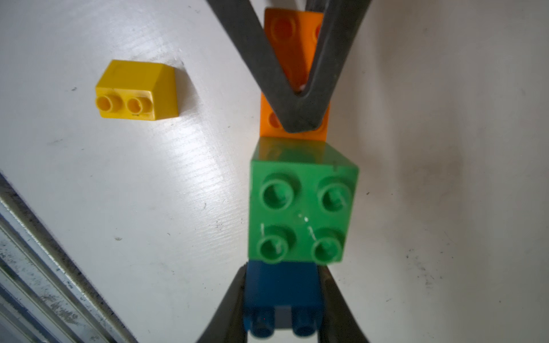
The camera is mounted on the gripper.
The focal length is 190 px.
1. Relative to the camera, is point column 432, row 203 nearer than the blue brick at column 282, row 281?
No.
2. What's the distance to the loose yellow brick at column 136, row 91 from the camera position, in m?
The camera is 0.109 metres from the loose yellow brick at column 136, row 91.
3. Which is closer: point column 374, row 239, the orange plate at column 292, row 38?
The orange plate at column 292, row 38, I think.
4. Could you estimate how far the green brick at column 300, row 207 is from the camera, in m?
Its depth is about 0.059 metres.
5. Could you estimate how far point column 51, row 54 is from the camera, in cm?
Somewhere near 12.4 centimetres.
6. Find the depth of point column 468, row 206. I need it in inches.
Around 7.0 inches.
